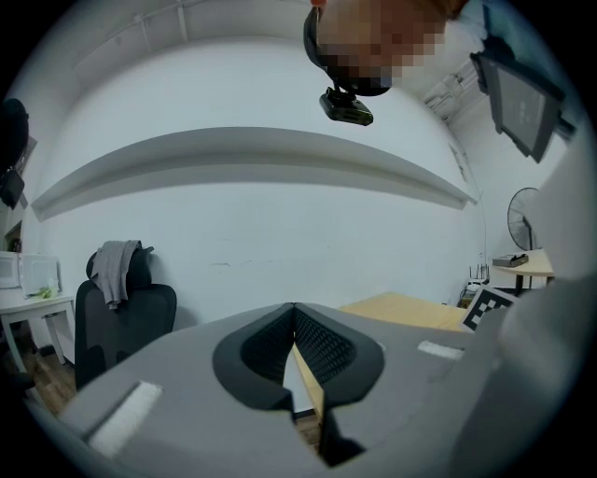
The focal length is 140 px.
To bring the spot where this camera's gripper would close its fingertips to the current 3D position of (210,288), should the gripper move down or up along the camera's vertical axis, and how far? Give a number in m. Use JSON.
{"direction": "down", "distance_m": 0.147}

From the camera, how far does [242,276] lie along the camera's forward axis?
538 millimetres

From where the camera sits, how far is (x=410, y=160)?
711mm

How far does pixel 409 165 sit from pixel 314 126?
0.731 metres

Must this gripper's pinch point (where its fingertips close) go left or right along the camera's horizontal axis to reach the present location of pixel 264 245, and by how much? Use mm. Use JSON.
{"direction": "left", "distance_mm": 148}

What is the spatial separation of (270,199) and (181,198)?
407mm

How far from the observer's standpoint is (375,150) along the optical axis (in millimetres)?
638

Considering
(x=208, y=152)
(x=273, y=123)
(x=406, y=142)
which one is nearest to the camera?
(x=273, y=123)

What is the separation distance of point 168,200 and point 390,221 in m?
1.217

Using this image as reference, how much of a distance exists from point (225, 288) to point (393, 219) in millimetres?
1014

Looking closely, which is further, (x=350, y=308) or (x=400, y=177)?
(x=400, y=177)

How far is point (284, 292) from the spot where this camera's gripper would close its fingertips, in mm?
499

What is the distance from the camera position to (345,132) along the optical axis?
1.893ft

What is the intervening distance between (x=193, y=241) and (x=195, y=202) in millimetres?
173

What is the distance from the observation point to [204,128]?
16.09 inches

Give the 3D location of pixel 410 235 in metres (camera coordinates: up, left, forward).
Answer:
(0.019, -0.808, 0.847)

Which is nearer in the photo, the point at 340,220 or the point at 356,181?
the point at 340,220

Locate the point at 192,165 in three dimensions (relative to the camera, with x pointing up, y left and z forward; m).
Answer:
(0.351, 0.506, 0.540)

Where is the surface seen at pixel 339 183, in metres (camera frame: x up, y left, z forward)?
(0.304, -0.228, 0.731)

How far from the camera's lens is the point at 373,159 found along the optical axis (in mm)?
721

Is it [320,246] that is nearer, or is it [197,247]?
[197,247]

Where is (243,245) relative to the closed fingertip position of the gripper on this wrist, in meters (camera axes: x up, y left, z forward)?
(0.026, 0.230, 0.448)

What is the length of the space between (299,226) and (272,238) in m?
0.134

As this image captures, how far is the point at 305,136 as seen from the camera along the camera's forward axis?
546mm

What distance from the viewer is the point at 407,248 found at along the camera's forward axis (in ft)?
2.677

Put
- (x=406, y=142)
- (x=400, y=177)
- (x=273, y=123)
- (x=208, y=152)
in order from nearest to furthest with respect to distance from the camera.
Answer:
(x=273, y=123), (x=208, y=152), (x=406, y=142), (x=400, y=177)

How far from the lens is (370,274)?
2.292ft
